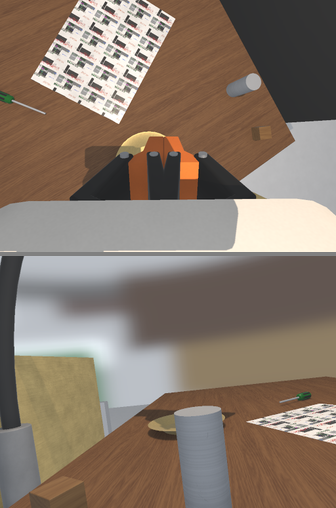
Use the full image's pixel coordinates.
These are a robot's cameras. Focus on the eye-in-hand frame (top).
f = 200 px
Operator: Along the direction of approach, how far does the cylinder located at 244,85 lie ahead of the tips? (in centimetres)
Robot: 32.2 cm along the approach axis.
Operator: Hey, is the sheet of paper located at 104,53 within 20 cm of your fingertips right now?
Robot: no
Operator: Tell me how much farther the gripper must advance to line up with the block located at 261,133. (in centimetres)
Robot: Roughly 34.3 cm ahead of the tips.
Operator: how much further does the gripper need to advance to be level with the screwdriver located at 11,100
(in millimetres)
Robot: Close to 293 mm.
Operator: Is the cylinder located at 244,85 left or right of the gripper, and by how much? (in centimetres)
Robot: That's 17.8 cm to the right.
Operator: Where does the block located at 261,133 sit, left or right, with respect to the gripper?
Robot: I'm going with right.
